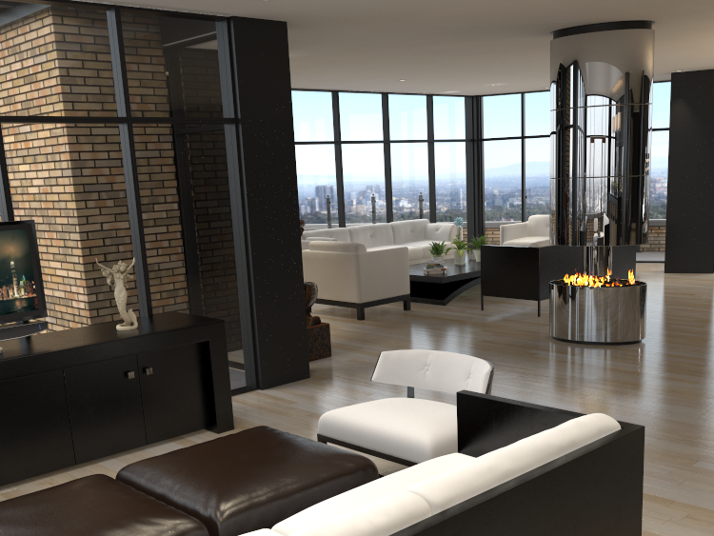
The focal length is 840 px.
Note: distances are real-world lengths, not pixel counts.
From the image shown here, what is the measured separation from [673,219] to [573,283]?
16.1 ft

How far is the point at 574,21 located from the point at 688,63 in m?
4.30

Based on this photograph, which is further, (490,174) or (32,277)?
(490,174)

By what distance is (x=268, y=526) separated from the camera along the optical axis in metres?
3.14

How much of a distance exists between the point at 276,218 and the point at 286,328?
2.83 feet

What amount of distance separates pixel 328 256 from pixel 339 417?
5521 millimetres

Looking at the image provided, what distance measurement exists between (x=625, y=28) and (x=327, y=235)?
553 centimetres

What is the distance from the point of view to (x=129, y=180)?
5814mm

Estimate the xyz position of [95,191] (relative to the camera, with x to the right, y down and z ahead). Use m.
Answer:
(-1.71, -0.49, 5.66)

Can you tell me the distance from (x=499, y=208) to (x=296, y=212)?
8192 mm

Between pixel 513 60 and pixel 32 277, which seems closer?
pixel 32 277

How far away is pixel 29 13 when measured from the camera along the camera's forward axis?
535 cm

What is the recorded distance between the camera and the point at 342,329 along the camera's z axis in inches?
350

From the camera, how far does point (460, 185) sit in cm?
1419

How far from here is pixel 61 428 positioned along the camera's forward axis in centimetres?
481

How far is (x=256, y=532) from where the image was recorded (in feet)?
8.75

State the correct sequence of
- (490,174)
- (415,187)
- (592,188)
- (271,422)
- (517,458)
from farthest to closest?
(490,174), (415,187), (592,188), (271,422), (517,458)

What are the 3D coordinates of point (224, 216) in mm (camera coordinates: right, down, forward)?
(-982, -373, 6344)

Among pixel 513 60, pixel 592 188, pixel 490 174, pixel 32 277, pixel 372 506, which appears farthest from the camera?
pixel 490 174

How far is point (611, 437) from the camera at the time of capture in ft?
8.88

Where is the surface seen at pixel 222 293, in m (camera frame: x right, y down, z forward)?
(-1.01, 0.20, 6.36)

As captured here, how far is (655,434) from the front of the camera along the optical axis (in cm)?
497

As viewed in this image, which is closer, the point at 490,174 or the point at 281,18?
the point at 281,18
